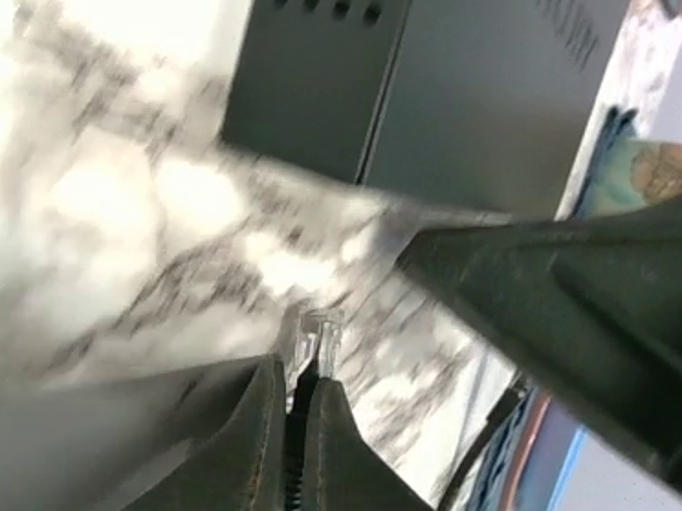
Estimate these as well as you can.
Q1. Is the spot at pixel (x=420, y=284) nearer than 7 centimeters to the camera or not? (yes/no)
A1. No.

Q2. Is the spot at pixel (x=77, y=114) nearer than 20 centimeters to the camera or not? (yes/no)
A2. Yes.

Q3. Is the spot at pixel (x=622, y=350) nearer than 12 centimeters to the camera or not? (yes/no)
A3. No.

